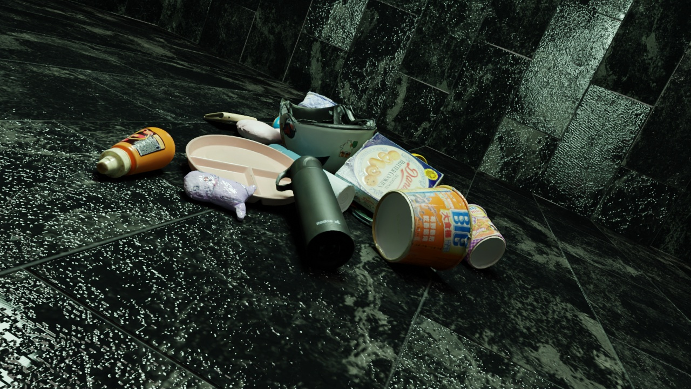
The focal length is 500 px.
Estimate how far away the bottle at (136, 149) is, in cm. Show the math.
Opposite edges: (96, 165), (175, 145)
Actual size parallel to the image plane ≈ 12.1 cm
Size in the image = √((175 - 96)² + (165 - 145)²) = 81 px
Depth = focal length · actual size / size in the image = 500 · 12.1 / 81 = 74.7 cm
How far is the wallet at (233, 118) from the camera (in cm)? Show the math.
Opposite edges: (210, 113), (256, 120)
Actual size parallel to the image plane ≈ 12.3 cm
Size in the image = √((256 - 210)² + (120 - 113)²) = 47 px
Depth = focal length · actual size / size in the image = 500 · 12.3 / 47 = 130.9 cm
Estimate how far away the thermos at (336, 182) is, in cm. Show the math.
Opposite edges: (273, 143), (346, 209)
Actual size parallel to the image plane ≈ 20.1 cm
Size in the image = √((346 - 273)² + (209 - 143)²) = 98 px
Depth = focal length · actual size / size in the image = 500 · 20.1 / 98 = 102.6 cm
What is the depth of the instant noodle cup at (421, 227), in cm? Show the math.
Opposite edges: (371, 228), (471, 228)
Actual size parallel to the image plane ≈ 16.9 cm
Size in the image = 471 - 371 = 100 px
Depth = focal length · actual size / size in the image = 500 · 16.9 / 100 = 84.5 cm
